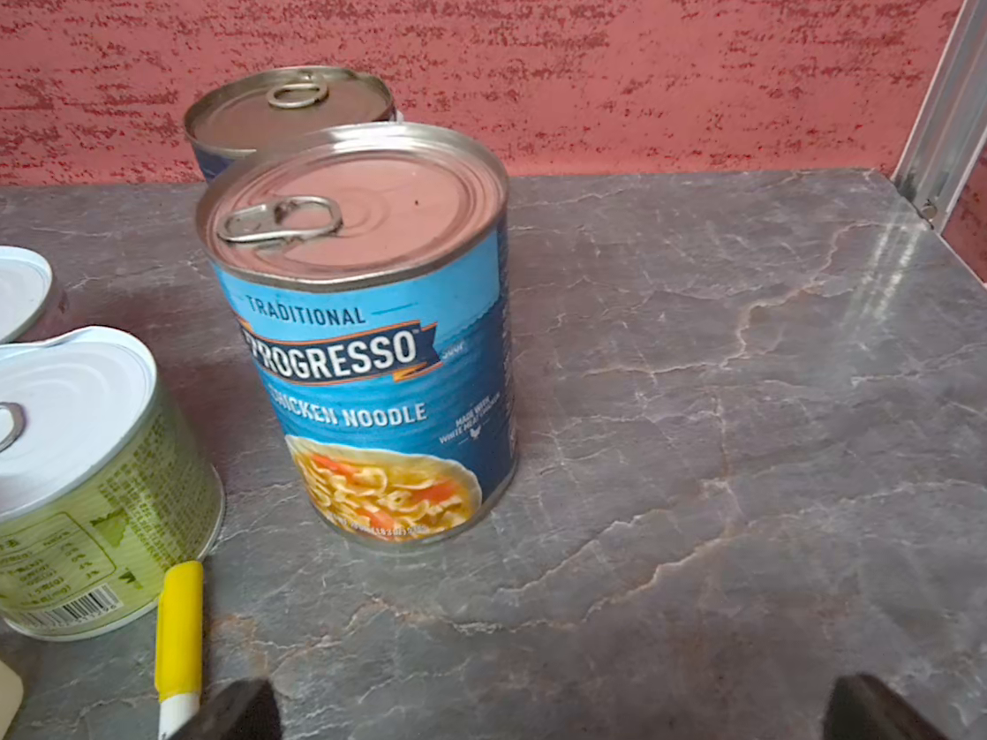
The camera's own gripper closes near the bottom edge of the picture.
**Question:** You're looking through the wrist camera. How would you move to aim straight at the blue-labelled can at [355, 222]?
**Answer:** left: 5.3cm, up: 5.0cm

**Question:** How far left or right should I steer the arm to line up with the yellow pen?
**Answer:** left: 12.1cm

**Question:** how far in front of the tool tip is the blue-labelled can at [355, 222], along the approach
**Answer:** ~10.0cm

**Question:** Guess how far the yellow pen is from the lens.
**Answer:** ~19.9cm

